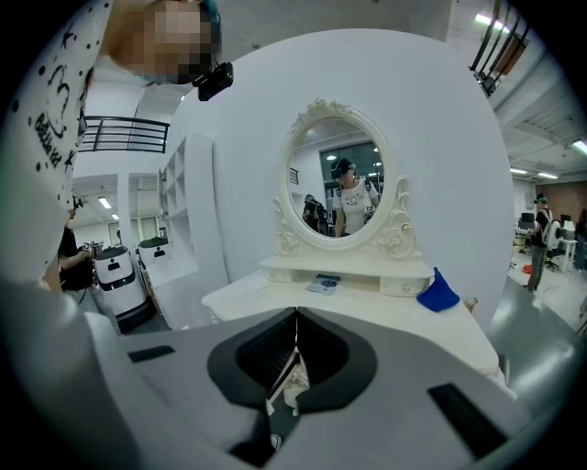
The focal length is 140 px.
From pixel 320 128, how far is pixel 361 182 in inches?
13.06

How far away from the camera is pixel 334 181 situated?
1.942 feet

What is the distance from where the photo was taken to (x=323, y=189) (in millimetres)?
624

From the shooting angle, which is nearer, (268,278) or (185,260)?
(268,278)

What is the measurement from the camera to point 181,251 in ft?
4.479

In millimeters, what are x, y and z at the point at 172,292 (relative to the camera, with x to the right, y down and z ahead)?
(-881, 391, 767)

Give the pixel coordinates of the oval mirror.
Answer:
[337,188]

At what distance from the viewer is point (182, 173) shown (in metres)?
0.921

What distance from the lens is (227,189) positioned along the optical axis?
3.244ft

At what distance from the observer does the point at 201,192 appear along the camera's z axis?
3.220 ft

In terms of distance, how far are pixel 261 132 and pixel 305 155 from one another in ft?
1.221

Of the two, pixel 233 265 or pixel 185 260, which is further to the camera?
pixel 185 260

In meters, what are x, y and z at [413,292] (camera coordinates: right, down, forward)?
(0.397, 0.183, 0.367)

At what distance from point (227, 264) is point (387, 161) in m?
1.333

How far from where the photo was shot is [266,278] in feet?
2.302

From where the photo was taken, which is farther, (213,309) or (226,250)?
(226,250)

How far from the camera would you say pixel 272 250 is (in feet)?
2.739

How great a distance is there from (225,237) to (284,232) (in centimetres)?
65.7
